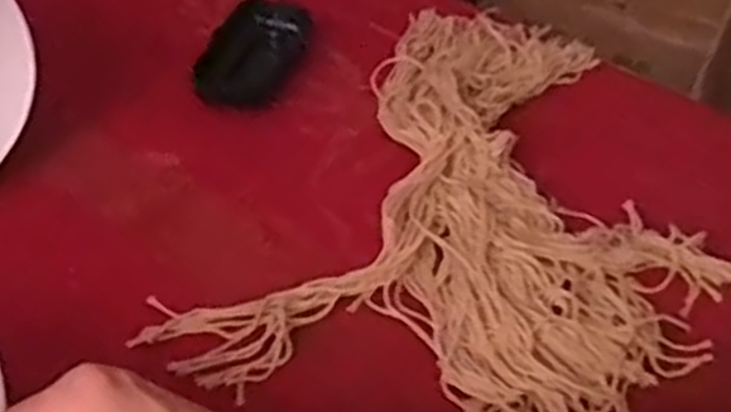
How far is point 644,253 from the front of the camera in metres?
0.503

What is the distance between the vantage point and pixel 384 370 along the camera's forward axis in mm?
444

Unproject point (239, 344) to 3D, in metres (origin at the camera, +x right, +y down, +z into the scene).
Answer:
(-0.063, 0.069, 0.453)

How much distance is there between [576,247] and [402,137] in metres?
0.130

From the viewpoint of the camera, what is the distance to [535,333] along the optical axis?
1.480ft

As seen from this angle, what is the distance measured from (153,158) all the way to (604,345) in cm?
28.2

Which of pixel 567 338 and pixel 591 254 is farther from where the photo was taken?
pixel 591 254

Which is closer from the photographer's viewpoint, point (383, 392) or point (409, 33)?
point (383, 392)

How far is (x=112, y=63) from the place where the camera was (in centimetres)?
63.0

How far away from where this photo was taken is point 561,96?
66.0cm

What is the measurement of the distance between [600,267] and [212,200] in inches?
8.86

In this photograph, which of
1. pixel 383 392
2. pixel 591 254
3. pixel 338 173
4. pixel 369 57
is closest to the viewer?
pixel 383 392

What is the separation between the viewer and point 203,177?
553 millimetres

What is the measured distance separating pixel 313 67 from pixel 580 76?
0.613ft

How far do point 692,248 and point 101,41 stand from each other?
415 millimetres

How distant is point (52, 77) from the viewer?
612mm

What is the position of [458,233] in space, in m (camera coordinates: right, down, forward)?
(0.050, 0.015, 0.496)

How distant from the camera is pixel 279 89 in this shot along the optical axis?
2.053 ft

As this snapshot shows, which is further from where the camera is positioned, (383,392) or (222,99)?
(222,99)

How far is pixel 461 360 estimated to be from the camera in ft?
1.454

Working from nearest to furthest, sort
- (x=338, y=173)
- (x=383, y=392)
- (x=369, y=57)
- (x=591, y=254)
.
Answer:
(x=383, y=392), (x=591, y=254), (x=338, y=173), (x=369, y=57)

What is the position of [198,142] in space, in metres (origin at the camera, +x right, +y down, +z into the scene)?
(-0.105, -0.040, 0.574)

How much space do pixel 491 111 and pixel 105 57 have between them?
26.8 centimetres
